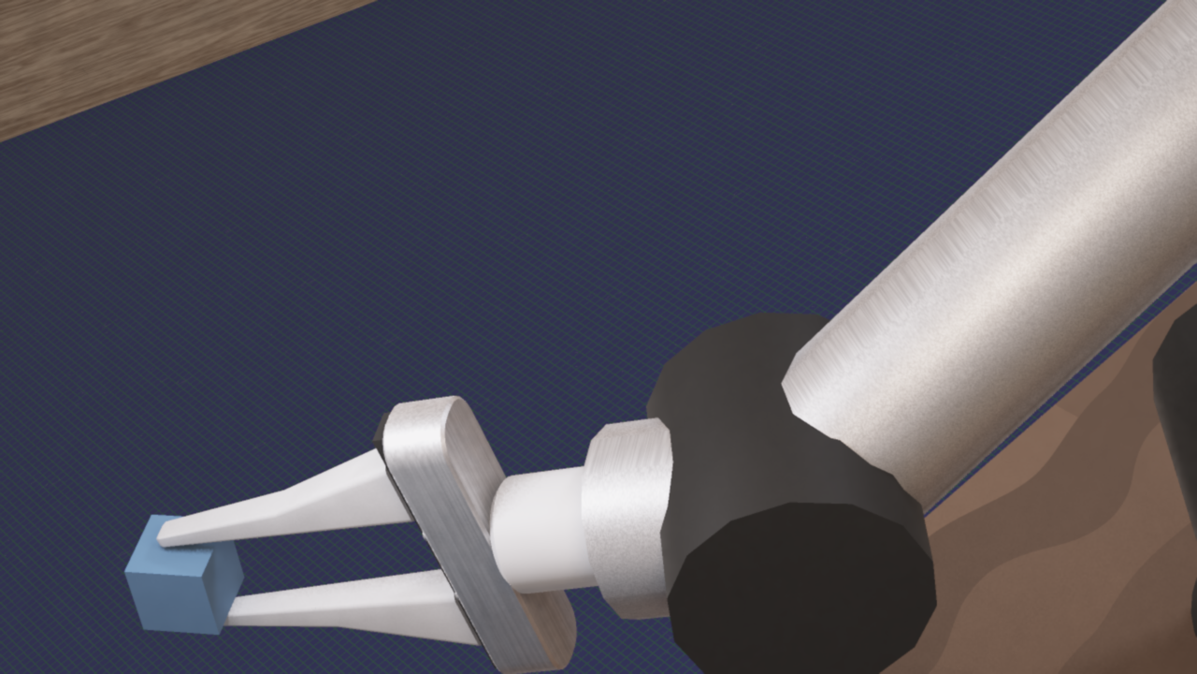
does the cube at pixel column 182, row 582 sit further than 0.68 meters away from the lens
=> yes
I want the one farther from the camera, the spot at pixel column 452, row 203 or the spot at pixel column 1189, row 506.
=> spot at pixel column 452, row 203
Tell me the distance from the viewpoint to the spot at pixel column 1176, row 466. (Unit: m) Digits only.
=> 1.30
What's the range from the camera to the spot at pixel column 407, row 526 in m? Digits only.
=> 2.77
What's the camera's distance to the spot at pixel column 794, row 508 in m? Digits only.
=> 1.12
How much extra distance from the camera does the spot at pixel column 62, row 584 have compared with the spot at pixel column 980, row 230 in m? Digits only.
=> 1.76
